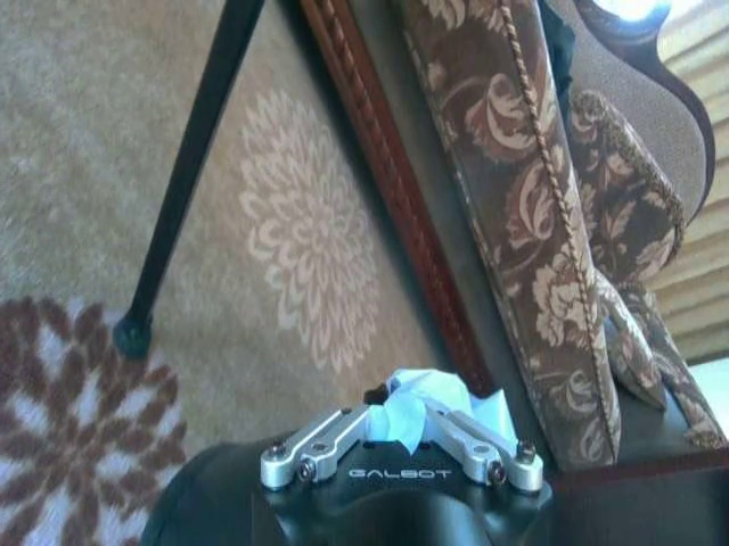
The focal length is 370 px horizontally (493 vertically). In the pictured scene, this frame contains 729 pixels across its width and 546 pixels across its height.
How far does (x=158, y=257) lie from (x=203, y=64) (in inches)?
13.52

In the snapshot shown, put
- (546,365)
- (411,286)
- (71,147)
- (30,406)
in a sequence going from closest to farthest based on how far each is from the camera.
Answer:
(30,406)
(71,147)
(546,365)
(411,286)

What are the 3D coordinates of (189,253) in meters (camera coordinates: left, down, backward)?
(0.224, -0.023, -0.459)

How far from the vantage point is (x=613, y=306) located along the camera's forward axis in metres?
1.142

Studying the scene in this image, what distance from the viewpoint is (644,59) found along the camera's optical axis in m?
1.432

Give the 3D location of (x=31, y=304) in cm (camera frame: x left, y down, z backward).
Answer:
(28.8, 1.7, -31.2)

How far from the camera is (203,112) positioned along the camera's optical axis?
0.247 meters

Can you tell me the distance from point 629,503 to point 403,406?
2.243 feet

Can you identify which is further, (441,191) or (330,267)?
(441,191)

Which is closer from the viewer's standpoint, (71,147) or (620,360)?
(71,147)

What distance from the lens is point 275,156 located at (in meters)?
0.657

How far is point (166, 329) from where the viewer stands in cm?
41.3

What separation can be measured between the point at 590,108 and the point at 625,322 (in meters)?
0.549

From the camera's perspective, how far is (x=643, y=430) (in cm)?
112.1

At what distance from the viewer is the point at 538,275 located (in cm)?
80.8

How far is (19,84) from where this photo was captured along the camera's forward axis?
34.3 cm

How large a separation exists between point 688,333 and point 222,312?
329.8 cm

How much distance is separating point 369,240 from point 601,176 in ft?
3.124

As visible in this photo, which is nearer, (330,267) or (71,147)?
(71,147)

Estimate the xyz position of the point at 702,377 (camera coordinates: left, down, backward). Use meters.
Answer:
(-2.136, 0.482, -2.351)

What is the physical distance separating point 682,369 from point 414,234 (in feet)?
3.733

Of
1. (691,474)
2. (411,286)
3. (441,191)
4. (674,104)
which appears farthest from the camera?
(674,104)

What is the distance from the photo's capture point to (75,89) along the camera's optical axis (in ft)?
1.264
